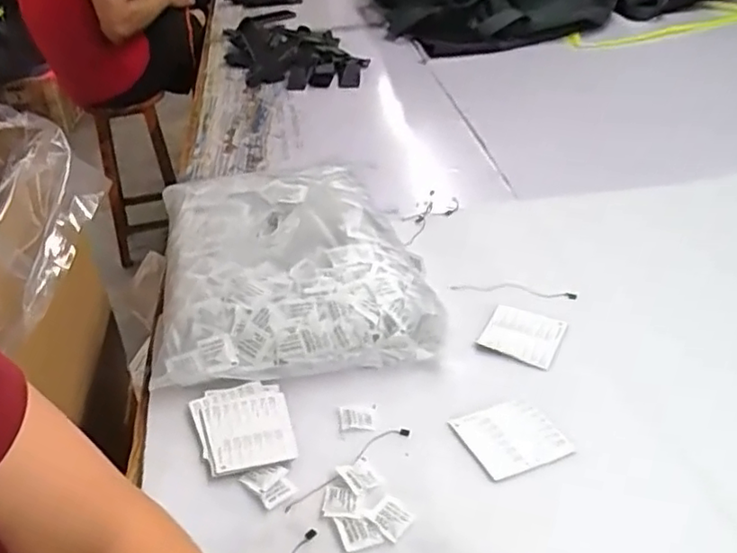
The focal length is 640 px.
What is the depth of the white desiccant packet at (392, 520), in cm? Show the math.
Edge pixels: (376, 506), (404, 533)
True size ≈ 3.9 cm
Apparent size = sqrt((404 - 376)^2 + (533 - 506)^2) = 39 px
Distance = focal length * true size / apparent size = 640 * 3.9 / 39 = 64.0 cm
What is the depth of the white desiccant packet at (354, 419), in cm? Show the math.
Edge pixels: (337, 419), (376, 419)
True size ≈ 4.4 cm
Apparent size = 376 - 337 = 39 px
Distance = focal length * true size / apparent size = 640 * 4.4 / 39 = 72.2 cm
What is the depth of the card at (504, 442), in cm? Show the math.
Edge pixels: (449, 423), (573, 452)
True size ≈ 14.0 cm
Apparent size = sqrt((573 - 449)^2 + (452 - 423)^2) = 127 px
Distance = focal length * true size / apparent size = 640 * 14.0 / 127 = 70.6 cm
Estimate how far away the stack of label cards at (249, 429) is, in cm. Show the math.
Edge pixels: (197, 438), (289, 416)
True size ≈ 10.7 cm
Apparent size = sqrt((289 - 197)^2 + (438 - 416)^2) = 95 px
Distance = focal length * true size / apparent size = 640 * 10.7 / 95 = 72.1 cm
